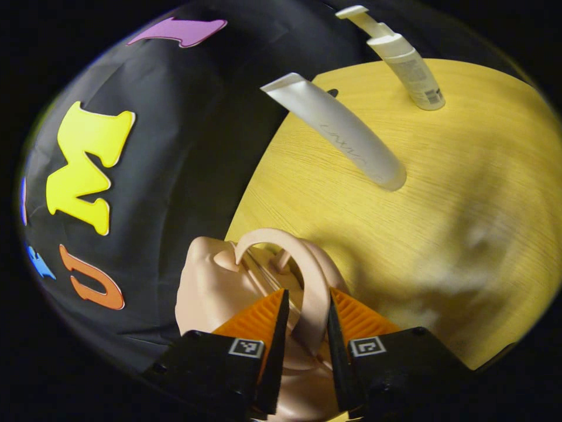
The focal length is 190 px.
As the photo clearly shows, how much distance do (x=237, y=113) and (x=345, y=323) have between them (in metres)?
0.516

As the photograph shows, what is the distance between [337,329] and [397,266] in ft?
0.405

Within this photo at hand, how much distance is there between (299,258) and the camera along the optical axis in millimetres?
126

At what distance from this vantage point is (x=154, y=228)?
449 mm

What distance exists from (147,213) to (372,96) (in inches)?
23.94

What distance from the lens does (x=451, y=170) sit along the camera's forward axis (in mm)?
132

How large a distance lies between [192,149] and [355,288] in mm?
474

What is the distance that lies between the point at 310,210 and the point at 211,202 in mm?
322

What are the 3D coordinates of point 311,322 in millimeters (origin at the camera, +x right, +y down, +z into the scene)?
(16, 79, 98)

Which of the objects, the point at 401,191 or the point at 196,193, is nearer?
the point at 401,191

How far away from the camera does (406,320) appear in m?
0.124

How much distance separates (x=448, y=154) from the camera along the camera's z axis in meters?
0.136

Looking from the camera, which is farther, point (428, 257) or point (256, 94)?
point (256, 94)

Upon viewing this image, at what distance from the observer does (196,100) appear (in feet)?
1.169

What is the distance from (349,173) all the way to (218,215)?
1.316 ft

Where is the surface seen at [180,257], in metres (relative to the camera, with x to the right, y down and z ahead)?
(-0.326, 0.163, 0.522)

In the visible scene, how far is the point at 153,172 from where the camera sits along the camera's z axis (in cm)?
39.1

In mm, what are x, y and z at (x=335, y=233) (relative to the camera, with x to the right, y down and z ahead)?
(71, 34, 238)

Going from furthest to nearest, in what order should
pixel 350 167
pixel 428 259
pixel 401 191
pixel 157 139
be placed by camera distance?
pixel 157 139 → pixel 350 167 → pixel 401 191 → pixel 428 259

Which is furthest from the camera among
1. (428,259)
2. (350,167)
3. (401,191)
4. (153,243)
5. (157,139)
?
(153,243)

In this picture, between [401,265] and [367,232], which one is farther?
[367,232]

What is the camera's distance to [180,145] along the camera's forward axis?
0.395 m

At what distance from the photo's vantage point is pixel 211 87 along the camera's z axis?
0.354m
